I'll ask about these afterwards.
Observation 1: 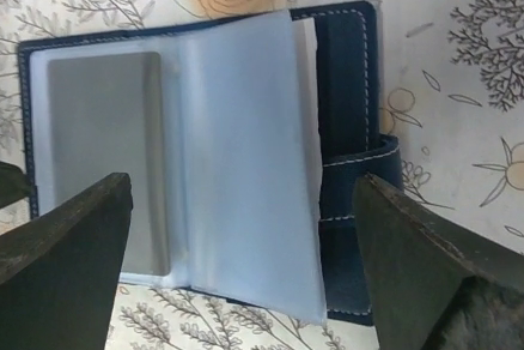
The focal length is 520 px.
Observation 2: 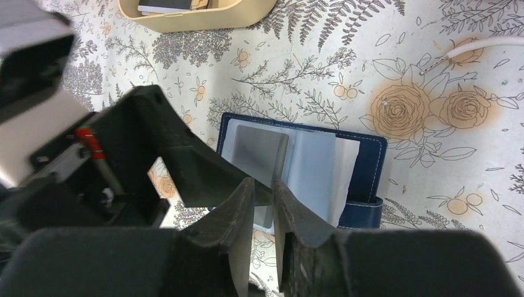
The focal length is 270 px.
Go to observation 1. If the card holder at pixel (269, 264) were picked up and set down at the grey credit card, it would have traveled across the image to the left.
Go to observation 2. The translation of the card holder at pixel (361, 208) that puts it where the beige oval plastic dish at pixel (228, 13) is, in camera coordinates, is 9.8 centimetres left, 15.9 centimetres up and 4.9 centimetres forward.
